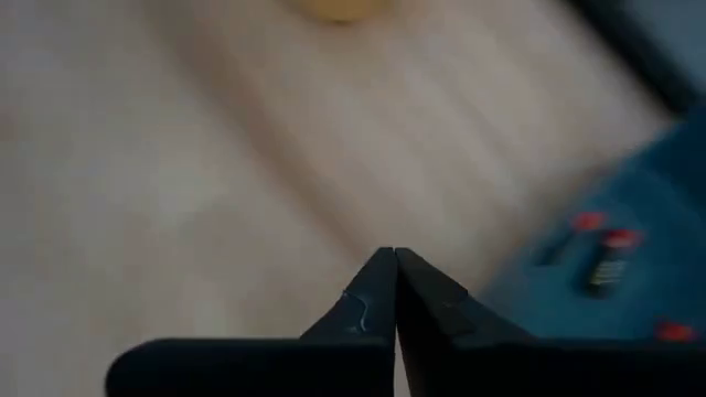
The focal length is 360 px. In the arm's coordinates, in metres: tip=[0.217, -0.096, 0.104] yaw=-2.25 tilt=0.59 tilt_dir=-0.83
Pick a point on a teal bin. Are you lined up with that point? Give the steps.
Teal bin: pixel (640, 289)
Where the gripper would land: (354, 271)
Gap right in the picture ≈ 0.191 m
Gap up in the picture ≈ -0.012 m
Picture right, in the arm's axes = (cos(yaw), sin(yaw)) = (cos(-2.25), sin(-2.25)) = (-0.628, -0.778)
Picture up, in the arm's axes = (-sin(yaw), cos(yaw)) = (0.778, -0.628)
Move = gap right · picture right + gap up · picture up = 0.191 · (-0.628, -0.778) + (-0.012) · (0.778, -0.628) = (-0.129, -0.141) m
New position = tip + move = (0.217, -0.096) + (-0.129, -0.141) = (0.088, -0.237) m
Distance to move = √((-0.129)² + (-0.141)²) = 0.191 m
Lined up (within 0.02 m)? 0.191 ≥ 0.02, so no
